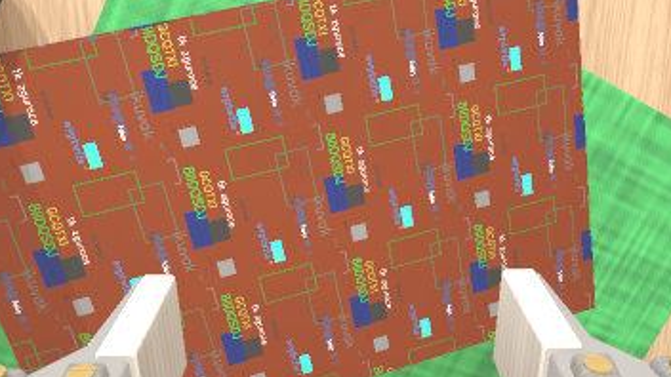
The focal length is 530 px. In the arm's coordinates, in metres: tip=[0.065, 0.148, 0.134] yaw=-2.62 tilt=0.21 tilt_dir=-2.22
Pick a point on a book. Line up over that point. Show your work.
Book: pixel (281, 176)
Spot straight below the gripper: (298, 203)
Offset right in the picture ~ -0.007 m
Offset up in the picture ~ 0.011 m
Picture right, in the arm's axes = (cos(yaw), sin(yaw)) = (cos(-2.62), sin(-2.62)) = (-0.867, -0.498)
Picture up, in the arm's axes = (-sin(yaw), cos(yaw)) = (0.498, -0.867)
Move = offset right * picture right + offset up * picture up = -0.007 * (-0.867, -0.498) + 0.011 * (0.498, -0.867) = (0.012, -0.006) m
Target = tip + move = (0.065, 0.148) + (0.012, -0.006) = (0.077, 0.142) m
Length of the move = sqrt(0.012**2 + (-0.006)**2) = 0.013 m
Lined up to begin with (within 0.02 m)? 0.013 < 0.02, so yes
